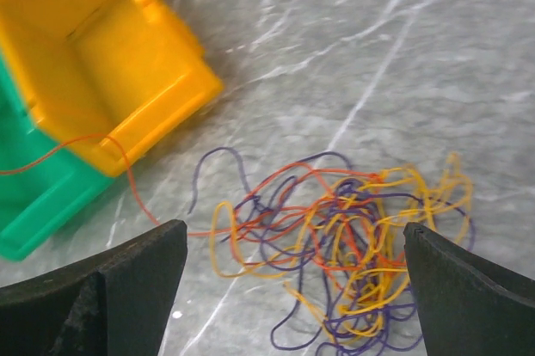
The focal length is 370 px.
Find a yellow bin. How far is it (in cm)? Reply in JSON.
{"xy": [112, 74], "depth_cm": 35.2}
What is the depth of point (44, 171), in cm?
36.0
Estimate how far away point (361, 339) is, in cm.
26.4
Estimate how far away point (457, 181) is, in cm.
26.1
